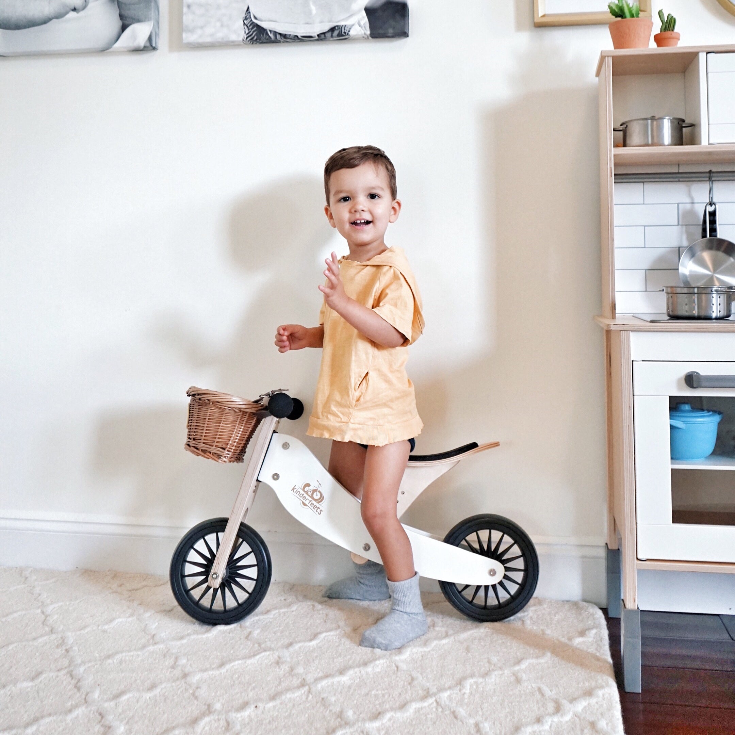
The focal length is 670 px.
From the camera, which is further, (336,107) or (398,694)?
(336,107)

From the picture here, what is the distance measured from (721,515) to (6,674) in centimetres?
161

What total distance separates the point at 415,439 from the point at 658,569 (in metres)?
0.71

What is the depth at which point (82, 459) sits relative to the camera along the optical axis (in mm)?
2109

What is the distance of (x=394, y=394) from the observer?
5.49 feet

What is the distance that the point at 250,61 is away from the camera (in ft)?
6.45

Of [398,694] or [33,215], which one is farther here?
[33,215]

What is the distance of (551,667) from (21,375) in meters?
1.75

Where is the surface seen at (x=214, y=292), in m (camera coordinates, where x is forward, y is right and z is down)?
(2.02, -0.46, -0.22)

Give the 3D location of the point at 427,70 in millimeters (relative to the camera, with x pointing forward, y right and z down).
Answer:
(1889, 167, -833)

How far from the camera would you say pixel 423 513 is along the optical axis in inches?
77.0

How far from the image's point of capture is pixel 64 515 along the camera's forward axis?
2.12m

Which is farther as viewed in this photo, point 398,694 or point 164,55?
point 164,55

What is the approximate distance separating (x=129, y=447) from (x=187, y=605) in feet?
1.92

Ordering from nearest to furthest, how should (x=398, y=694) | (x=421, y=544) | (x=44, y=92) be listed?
(x=398, y=694)
(x=421, y=544)
(x=44, y=92)

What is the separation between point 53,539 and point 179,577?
64 centimetres

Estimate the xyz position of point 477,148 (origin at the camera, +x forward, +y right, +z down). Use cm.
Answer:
(188, 31, -61)

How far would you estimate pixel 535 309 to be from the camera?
1.89m

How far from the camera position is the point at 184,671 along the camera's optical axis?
150 cm

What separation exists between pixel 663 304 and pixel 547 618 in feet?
2.94

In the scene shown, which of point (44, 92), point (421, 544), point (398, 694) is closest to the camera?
point (398, 694)

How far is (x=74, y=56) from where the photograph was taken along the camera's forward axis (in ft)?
6.72

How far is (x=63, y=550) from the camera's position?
2117 millimetres
